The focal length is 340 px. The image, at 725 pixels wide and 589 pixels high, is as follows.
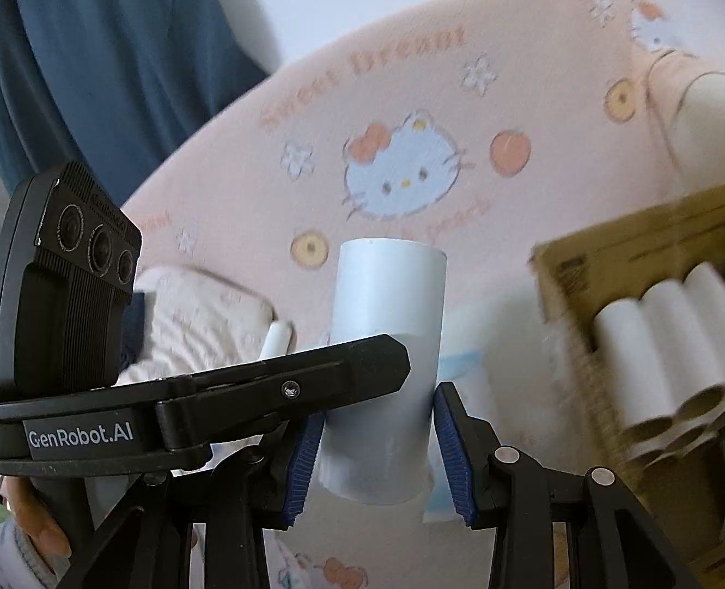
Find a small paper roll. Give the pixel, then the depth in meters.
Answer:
(275, 341), 0.571 meters

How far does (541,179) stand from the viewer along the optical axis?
431mm

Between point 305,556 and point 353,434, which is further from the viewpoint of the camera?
point 305,556

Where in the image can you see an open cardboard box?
(555, 273)

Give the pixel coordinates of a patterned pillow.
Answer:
(196,311)

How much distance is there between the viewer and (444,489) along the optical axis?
0.879ft

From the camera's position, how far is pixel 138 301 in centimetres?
55.3

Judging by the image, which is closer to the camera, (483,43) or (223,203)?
(483,43)

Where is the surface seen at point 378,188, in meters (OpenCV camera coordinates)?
(0.024, -0.161, 0.491)

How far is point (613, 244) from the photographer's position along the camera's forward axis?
205 millimetres

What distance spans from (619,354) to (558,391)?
0.10 meters

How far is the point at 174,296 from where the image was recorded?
573 mm

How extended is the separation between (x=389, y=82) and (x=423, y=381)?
1.523 feet

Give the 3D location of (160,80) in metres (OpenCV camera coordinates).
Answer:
(-0.406, -0.428, 0.477)

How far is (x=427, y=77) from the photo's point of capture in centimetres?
41.3

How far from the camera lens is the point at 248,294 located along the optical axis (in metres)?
0.62

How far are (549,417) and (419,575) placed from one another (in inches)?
7.50

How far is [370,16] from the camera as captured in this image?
0.41 m

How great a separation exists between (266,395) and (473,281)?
445 mm
